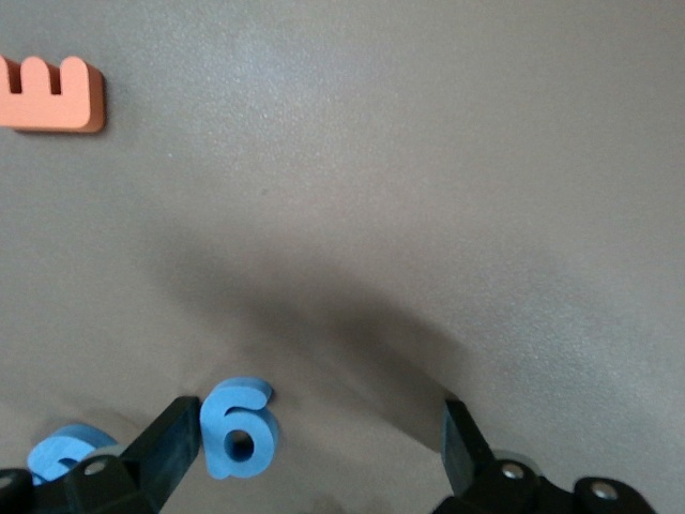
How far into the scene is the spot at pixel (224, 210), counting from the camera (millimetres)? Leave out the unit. 133
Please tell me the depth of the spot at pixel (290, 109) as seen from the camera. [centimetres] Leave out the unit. 13
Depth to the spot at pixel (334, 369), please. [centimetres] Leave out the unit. 14
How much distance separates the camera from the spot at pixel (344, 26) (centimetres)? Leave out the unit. 13
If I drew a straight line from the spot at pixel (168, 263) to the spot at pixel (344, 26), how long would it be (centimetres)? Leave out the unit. 9
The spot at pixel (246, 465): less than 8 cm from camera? no
